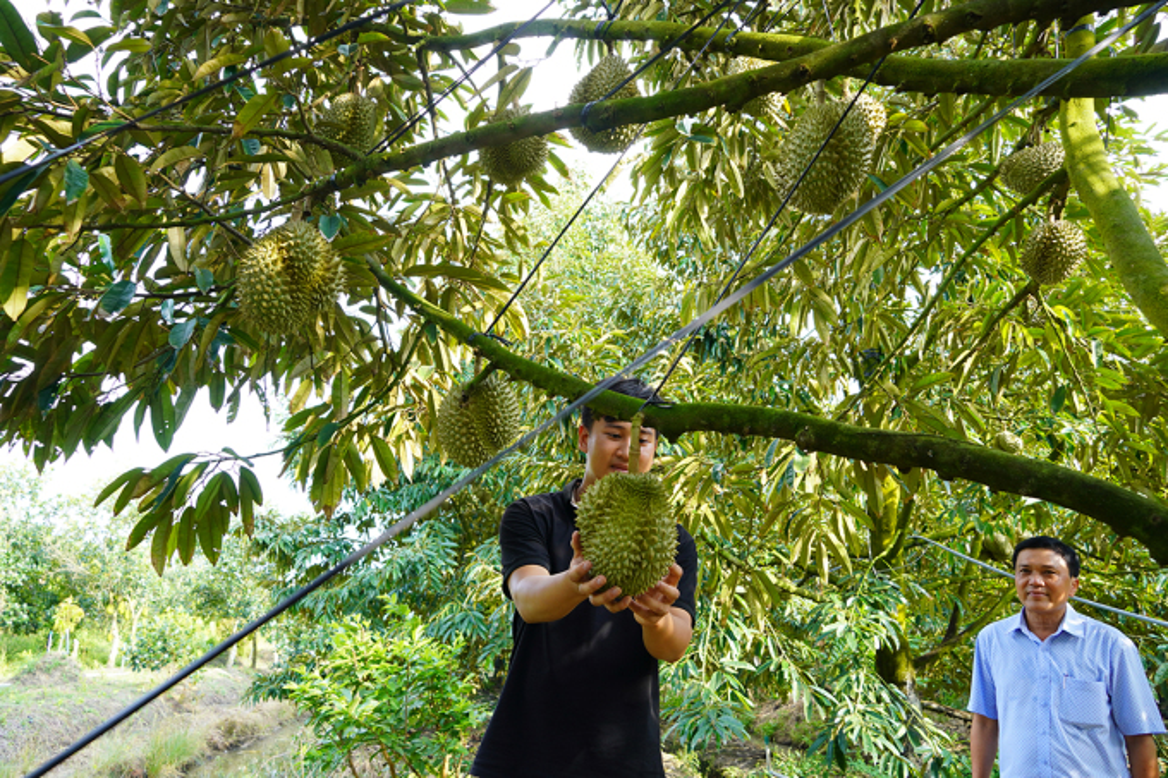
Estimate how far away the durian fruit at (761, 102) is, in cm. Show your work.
Opposite edges: (755, 57), (755, 116)
Actual size ≈ 13.0 cm
Size in the image = 116 − 57 = 59 px
Focal length ≈ 730 px
Distance = focal length × actual size ÷ size in the image = 730 × 13.0 ÷ 59 = 160.8 cm
